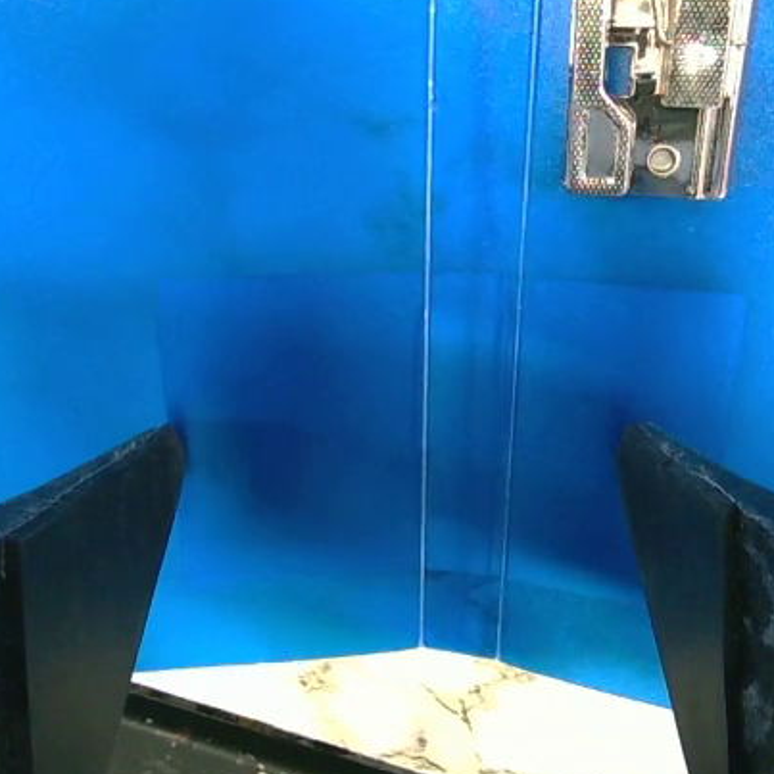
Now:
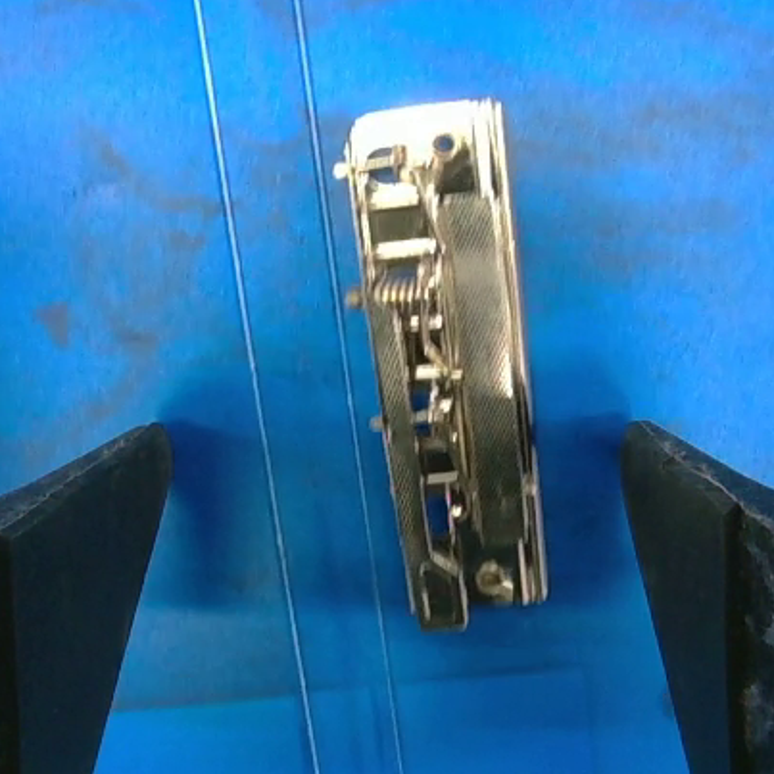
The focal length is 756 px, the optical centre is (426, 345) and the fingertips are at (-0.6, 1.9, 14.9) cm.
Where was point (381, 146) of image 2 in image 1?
out of view
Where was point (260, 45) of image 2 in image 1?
out of view
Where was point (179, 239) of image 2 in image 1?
out of view
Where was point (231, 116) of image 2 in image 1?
out of view
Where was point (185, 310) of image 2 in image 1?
out of view
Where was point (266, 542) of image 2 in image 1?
[415, 90]
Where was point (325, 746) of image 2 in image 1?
[439, 325]
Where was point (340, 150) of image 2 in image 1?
out of view
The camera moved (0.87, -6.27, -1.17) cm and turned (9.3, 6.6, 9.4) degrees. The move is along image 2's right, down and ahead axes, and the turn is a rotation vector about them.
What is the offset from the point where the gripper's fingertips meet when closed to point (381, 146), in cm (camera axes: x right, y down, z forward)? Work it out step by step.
Match in image 1: out of view, so can't triangulate
Estimated depth: about 13.7 cm
Right of the camera = (x - centre x) * depth / focal length = (381 - 426) * 13.7 / 756 = -0.8 cm
Down from the camera = (y - centre y) * depth / focal length = (146 - 345) * 13.7 / 756 = -3.6 cm
From the fingertips = (right, down, depth) - fingertips = (-0.8, -3.6, 13.7) - (-0.6, 1.9, 14.9) = (-0.2, -5.5, -1.2) cm
Is that point where the fingertips would close? no
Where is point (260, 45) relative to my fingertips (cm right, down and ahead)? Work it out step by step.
Match in image 1: out of view, so can't triangulate
Estimated depth: about 13.5 cm
Right of the camera = (x - centre x) * depth / focal length = (260 - 426) * 13.5 / 756 = -3.0 cm
Down from the camera = (y - centre y) * depth / focal length = (45 - 345) * 13.5 / 756 = -5.4 cm
From the fingertips = (right, down, depth) - fingertips = (-3.0, -5.4, 13.5) - (-0.6, 1.9, 14.9) = (-2.4, -7.3, -1.4) cm
Is that point where the fingertips would close? no
